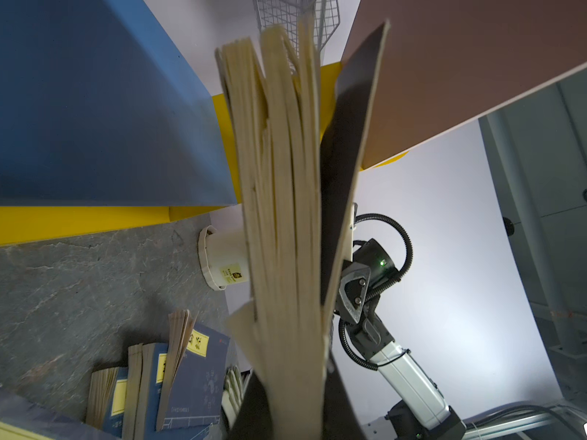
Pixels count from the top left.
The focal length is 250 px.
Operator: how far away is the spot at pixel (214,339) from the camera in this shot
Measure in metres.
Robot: 0.451 metres
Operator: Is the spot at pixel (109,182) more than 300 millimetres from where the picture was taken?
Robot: no
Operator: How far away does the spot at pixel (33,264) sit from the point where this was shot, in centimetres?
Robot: 22.5 centimetres
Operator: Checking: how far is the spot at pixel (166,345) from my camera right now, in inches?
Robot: 12.8 inches
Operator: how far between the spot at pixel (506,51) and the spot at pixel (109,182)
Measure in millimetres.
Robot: 251 millimetres
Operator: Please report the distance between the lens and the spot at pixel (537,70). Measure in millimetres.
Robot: 139 millimetres
